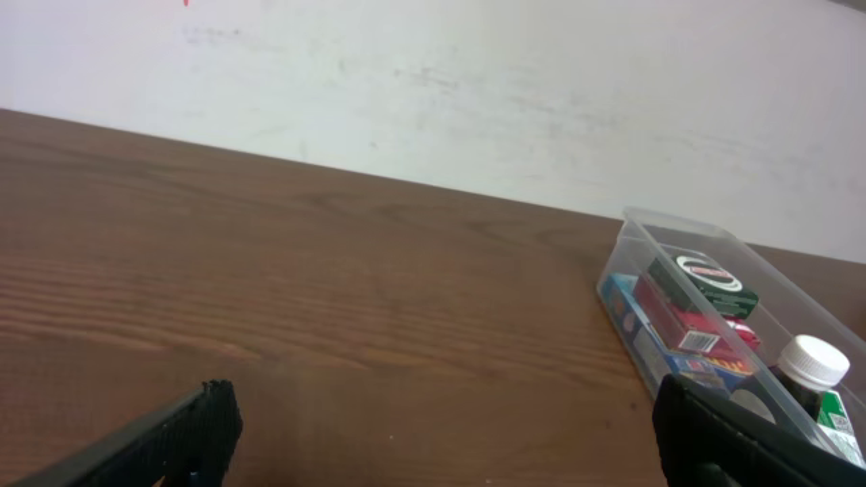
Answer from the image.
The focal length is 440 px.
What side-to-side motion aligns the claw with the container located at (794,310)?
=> 12.3 inches right, approximately.
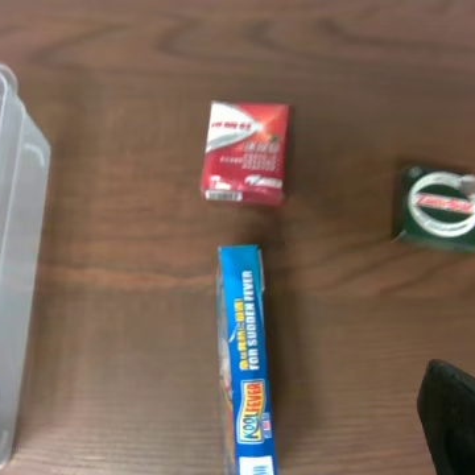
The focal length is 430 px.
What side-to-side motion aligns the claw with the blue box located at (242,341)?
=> 0.8 inches right, approximately.
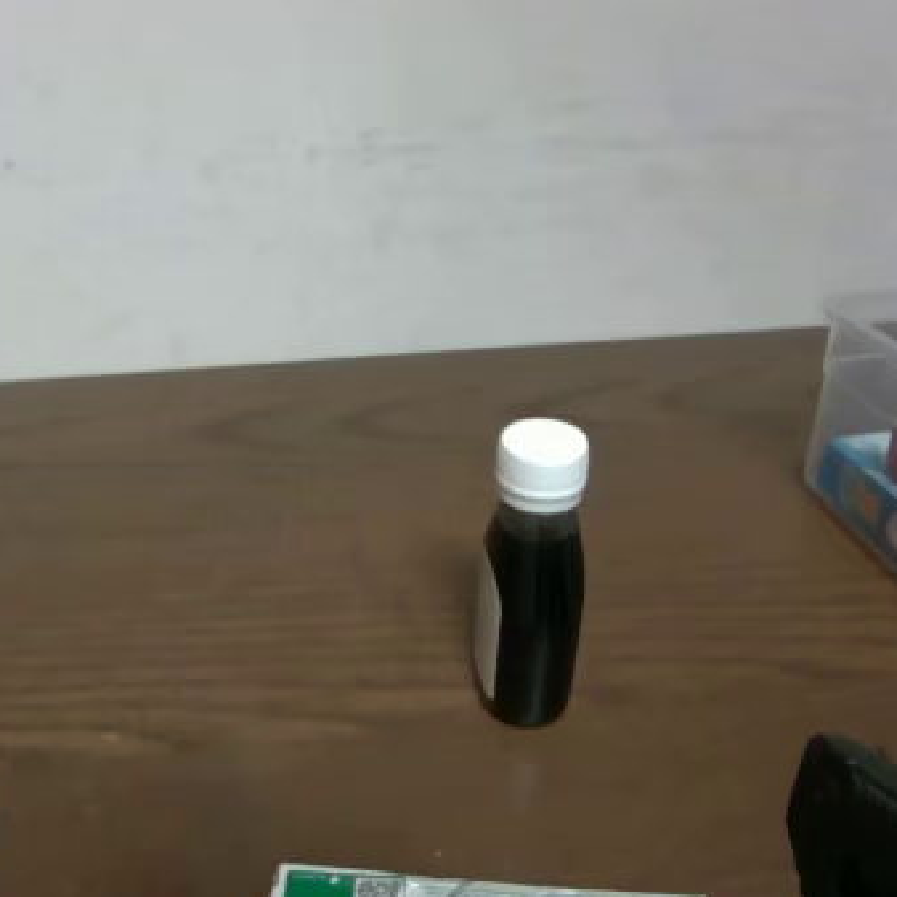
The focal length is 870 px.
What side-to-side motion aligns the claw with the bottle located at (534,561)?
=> 2.3 inches right, approximately.
